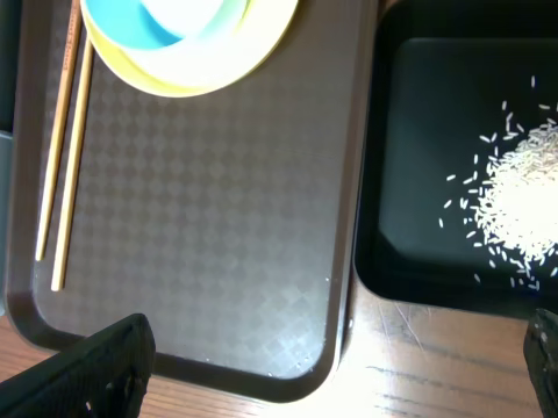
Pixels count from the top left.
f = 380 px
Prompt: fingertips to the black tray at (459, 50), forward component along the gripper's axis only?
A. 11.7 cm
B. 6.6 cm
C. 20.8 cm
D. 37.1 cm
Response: C

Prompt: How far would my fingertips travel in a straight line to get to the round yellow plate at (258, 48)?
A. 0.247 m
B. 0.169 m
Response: A

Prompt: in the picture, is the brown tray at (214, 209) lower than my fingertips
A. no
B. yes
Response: A

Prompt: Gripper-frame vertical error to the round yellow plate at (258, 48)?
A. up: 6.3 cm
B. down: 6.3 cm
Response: A

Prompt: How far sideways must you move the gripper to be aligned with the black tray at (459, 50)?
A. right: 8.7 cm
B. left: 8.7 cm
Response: A

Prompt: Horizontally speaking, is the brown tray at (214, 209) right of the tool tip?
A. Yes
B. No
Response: B

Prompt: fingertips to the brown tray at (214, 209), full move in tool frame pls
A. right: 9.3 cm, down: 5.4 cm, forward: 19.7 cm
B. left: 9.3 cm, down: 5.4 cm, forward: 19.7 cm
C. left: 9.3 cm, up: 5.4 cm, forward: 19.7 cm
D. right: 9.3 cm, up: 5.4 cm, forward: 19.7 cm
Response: B

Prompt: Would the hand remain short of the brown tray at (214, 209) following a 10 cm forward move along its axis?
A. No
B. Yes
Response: B

